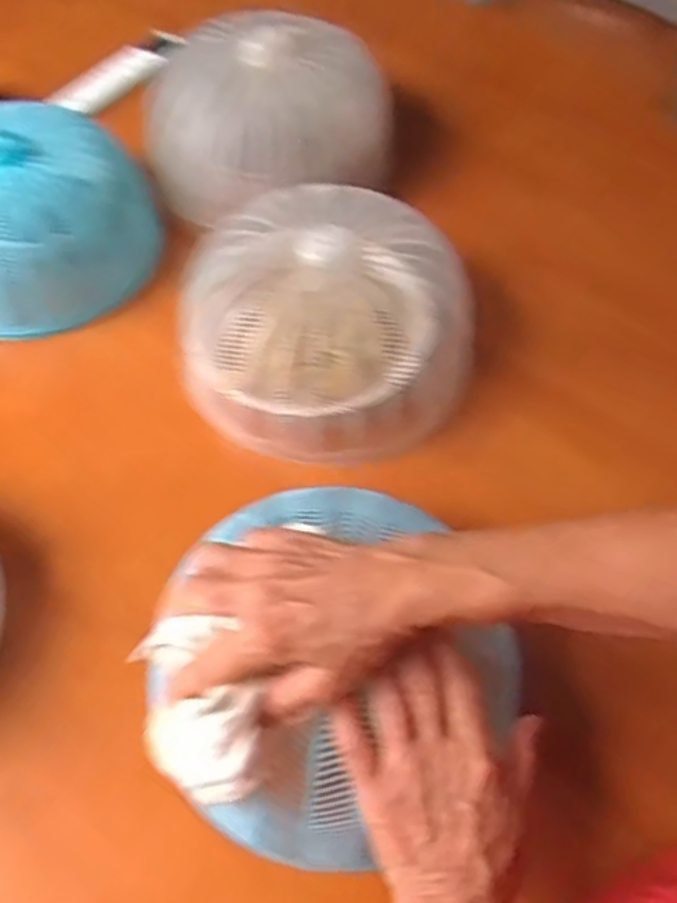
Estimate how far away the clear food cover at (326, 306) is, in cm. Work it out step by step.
Edge pixels: (179, 323), (475, 323)
True span ~ 23.7 cm
Span in pixels = 475 - 179 = 296 px
Focal length ~ 770 px
Depth = focal length * true span / span in pixels = 770 * 23.7 / 296 = 61.7 cm
